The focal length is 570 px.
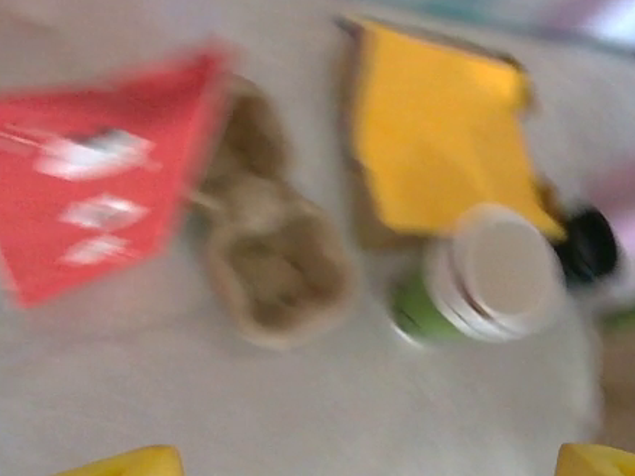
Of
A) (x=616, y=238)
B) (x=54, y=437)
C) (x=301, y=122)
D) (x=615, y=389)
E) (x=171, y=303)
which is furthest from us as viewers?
(x=616, y=238)

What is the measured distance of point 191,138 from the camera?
0.30 m

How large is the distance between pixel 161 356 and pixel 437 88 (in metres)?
0.36

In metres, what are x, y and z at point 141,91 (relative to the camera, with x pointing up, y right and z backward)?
(0.057, -0.069, -0.230)

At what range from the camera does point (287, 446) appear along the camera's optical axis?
447 millimetres

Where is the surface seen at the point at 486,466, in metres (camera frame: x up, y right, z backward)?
(-0.211, 0.156, -0.505)

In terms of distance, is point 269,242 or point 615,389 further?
point 269,242

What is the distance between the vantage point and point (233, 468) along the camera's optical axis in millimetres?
428

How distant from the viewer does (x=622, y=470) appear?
75 mm

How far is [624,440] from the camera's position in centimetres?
24.1

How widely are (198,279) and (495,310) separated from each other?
23.3 cm

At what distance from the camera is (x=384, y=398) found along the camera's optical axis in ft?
1.61

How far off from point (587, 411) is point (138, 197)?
19.51 inches

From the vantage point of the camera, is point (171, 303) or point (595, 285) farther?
point (595, 285)

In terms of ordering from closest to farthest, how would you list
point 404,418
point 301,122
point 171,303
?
1. point 171,303
2. point 404,418
3. point 301,122

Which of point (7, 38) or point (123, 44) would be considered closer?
point (7, 38)

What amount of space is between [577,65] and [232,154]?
52.1 centimetres

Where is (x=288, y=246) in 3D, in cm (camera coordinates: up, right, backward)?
(-0.8, -2.3, -47.6)

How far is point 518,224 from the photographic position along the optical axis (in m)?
0.42

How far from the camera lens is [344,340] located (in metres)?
0.49

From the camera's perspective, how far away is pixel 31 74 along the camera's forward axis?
1.541 ft

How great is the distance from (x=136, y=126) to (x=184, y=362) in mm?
235

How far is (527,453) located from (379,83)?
0.38 meters
